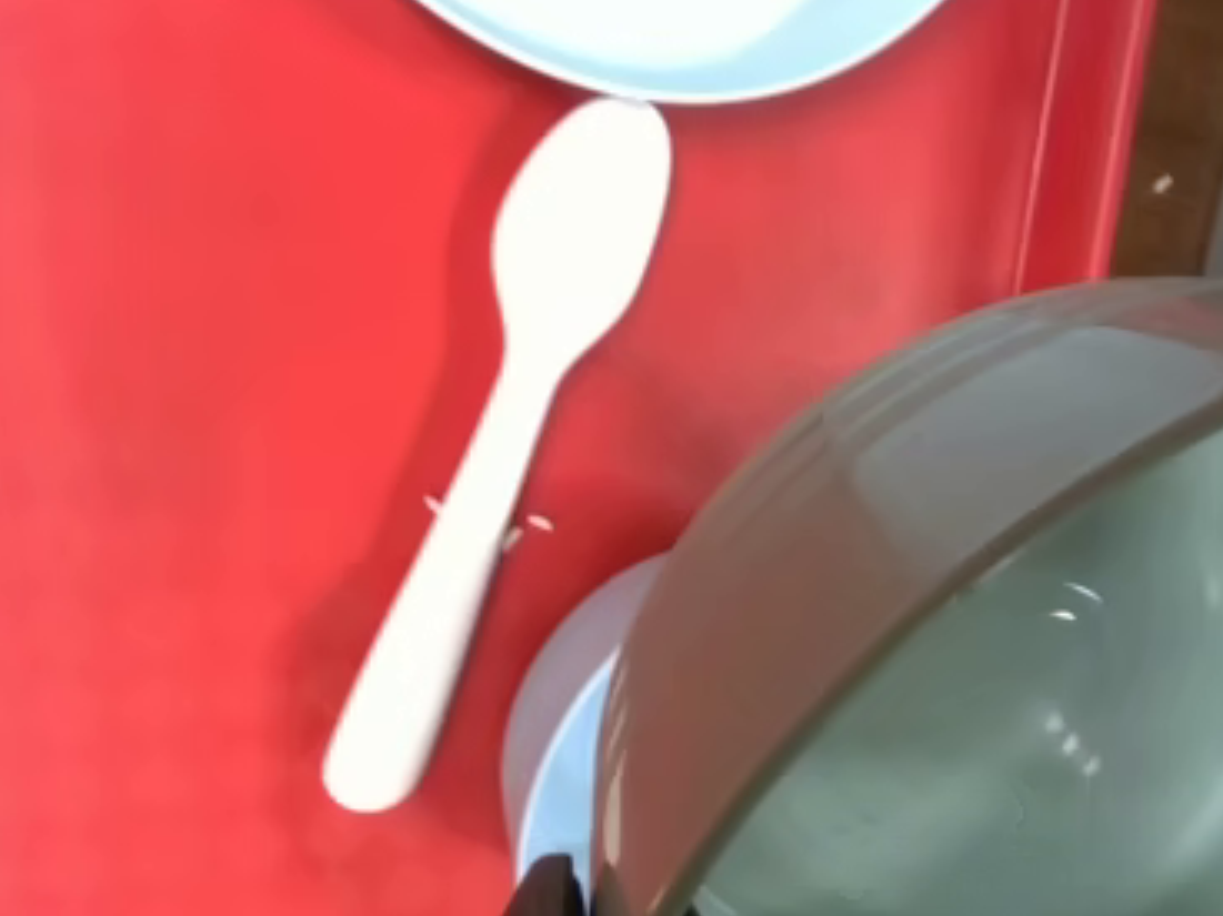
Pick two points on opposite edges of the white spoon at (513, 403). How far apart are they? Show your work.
Physical span: about 15.8 cm
Edge pixels: (368, 811), (621, 102)
Span in the image = sqrt((621 - 368)^2 + (811 - 102)^2) = 753 px
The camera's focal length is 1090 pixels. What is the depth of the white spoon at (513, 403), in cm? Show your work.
Depth = focal length * physical span / span in the image = 1090 * 15.8 / 753 = 22.9 cm
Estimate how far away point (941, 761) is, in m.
0.134
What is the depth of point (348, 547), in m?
0.226
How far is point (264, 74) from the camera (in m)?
0.198
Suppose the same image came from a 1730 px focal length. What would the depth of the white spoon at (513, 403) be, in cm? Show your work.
Depth = focal length * physical span / span in the image = 1730 * 15.8 / 753 = 36.3 cm
